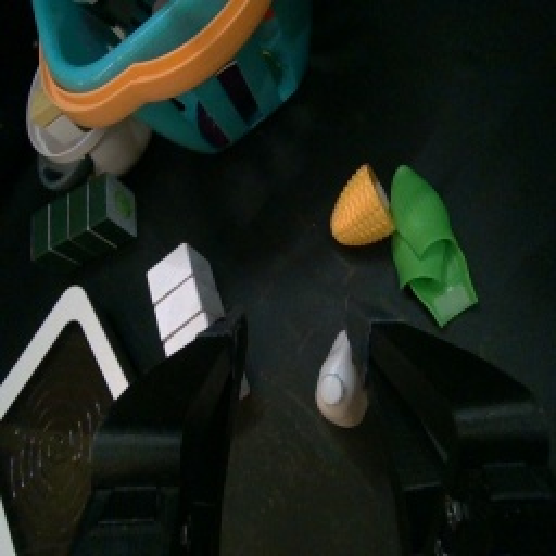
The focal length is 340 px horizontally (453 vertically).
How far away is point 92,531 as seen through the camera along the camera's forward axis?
6.5 centimetres

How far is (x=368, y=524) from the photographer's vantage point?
207mm

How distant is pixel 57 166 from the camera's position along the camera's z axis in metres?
0.297

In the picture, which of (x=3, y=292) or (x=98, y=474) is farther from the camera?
(x=3, y=292)

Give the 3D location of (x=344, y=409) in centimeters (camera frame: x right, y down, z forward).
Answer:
(3.3, 5.0, 17.2)

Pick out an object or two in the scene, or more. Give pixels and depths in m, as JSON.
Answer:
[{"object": "small white bottle", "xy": [339, 385], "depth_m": 0.166}]

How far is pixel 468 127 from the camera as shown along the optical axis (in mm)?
238

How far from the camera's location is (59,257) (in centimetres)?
30.9

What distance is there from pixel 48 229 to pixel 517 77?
385mm

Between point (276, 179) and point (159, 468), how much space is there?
23.0 centimetres

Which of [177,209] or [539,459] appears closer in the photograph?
[539,459]

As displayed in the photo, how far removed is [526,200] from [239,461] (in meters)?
0.231

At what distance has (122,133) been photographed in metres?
0.297

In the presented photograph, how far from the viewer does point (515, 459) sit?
7.1cm

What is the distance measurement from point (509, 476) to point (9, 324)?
0.427m

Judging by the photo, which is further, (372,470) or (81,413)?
(81,413)

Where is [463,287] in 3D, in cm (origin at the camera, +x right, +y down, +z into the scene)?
(11.5, 0.5, 21.1)

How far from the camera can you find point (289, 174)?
0.277 metres
